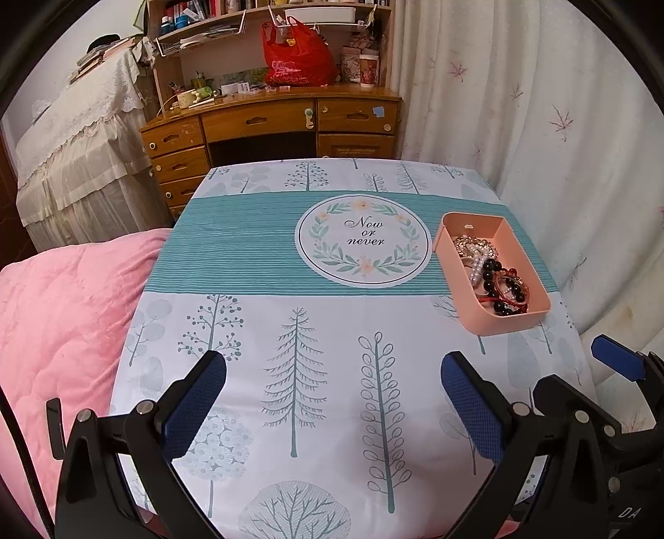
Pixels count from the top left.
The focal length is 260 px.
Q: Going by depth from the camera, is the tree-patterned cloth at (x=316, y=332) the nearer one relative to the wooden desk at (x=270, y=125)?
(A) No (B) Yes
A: (B) Yes
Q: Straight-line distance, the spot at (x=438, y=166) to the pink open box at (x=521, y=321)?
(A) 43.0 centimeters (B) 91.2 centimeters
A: (A) 43.0 centimeters
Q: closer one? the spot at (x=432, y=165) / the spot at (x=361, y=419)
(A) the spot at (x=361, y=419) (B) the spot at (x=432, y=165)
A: (A) the spot at (x=361, y=419)
